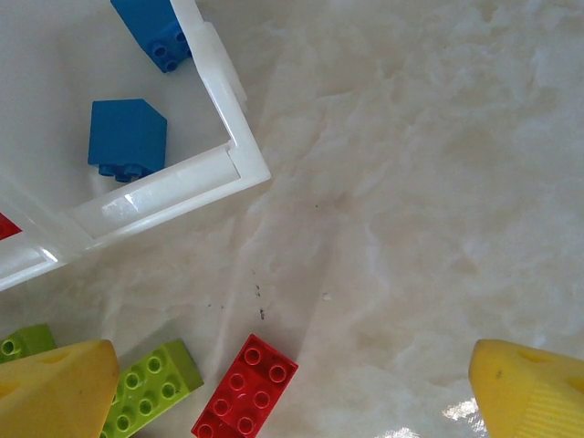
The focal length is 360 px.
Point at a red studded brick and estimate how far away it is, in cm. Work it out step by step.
Location: (244, 388)
Edges: (220, 382), (269, 413)
Size in pixels = √((269 - 220)² + (413 - 382)²) = 58 px
Real size ≈ 3.1 cm
Depth = focal length · real size / size in pixels = 360 · 3.1 / 58 = 19.2 cm
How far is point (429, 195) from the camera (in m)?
0.213
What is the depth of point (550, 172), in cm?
20.6
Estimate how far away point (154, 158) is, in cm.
22.1
